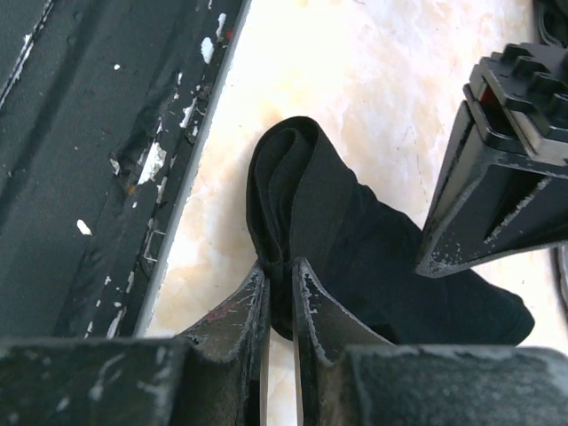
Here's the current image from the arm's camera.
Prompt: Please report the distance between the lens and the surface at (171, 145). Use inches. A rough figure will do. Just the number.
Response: 6

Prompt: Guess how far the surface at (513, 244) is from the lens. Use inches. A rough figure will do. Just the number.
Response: 6

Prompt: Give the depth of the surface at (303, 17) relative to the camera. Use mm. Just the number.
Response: 213

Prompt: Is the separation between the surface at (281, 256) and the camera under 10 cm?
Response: no

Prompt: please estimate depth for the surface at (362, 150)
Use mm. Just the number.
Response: 227

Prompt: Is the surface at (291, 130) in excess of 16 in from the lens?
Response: no

